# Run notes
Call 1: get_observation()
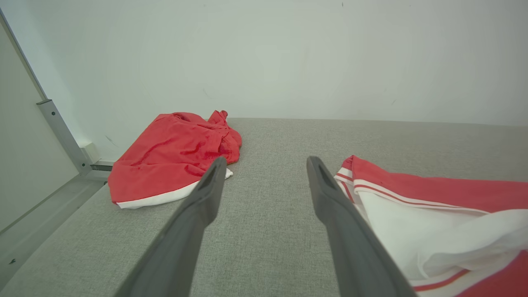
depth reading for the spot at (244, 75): 60 centimetres
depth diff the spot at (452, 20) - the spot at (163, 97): -21 centimetres
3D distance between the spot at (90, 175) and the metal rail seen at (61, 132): 19 centimetres
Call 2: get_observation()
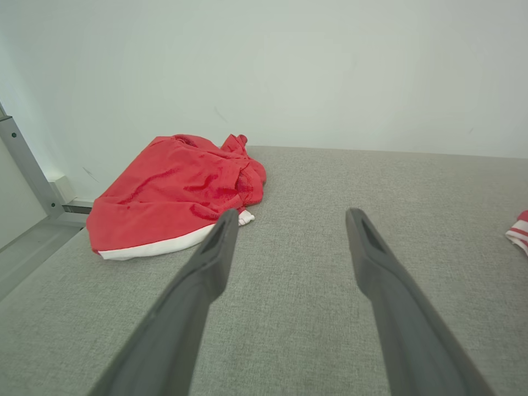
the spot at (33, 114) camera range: 79 centimetres
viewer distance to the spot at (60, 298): 24 centimetres
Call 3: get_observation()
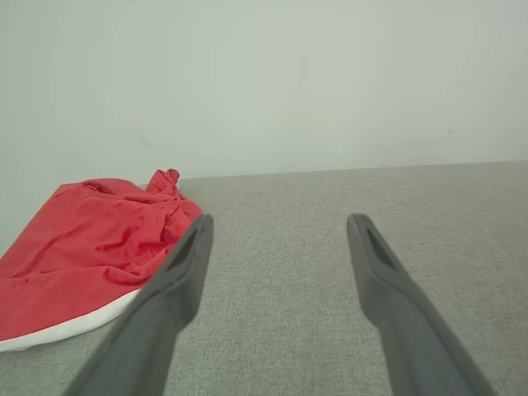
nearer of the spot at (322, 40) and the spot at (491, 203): The spot at (491, 203)
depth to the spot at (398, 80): 58 centimetres
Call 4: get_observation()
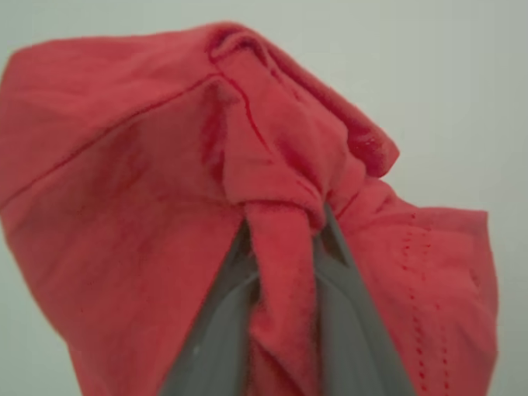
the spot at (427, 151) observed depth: 36 centimetres
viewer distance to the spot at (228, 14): 35 centimetres
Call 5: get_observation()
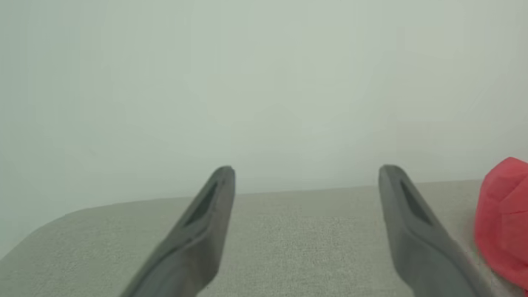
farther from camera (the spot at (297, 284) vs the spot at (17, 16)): The spot at (17, 16)
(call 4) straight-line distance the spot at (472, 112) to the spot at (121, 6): 35 centimetres
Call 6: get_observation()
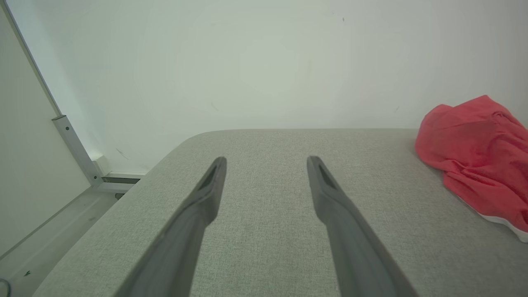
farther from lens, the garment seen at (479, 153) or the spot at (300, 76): The spot at (300, 76)
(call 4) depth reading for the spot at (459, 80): 35 centimetres
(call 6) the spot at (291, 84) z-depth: 61 centimetres
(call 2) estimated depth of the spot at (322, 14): 51 centimetres
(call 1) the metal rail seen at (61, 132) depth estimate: 68 centimetres
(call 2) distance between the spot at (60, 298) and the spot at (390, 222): 32 centimetres
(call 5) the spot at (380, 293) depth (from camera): 28 centimetres
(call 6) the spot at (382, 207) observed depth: 25 centimetres
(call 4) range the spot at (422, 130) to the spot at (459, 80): 6 centimetres
